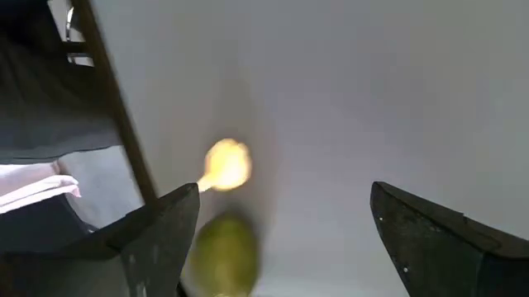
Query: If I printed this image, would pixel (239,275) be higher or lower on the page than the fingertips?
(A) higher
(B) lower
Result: B
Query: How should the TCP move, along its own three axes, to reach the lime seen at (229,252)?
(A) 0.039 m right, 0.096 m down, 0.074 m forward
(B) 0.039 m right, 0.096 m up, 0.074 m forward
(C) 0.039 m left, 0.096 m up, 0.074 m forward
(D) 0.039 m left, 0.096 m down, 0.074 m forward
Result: D
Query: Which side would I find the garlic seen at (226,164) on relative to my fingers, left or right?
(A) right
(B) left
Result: B
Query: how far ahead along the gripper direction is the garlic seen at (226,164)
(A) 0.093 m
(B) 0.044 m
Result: A
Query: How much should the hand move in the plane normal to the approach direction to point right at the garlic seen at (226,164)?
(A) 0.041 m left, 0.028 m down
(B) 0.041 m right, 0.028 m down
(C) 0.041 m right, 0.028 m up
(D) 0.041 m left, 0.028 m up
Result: A
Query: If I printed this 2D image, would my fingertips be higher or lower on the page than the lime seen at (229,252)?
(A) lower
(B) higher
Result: B
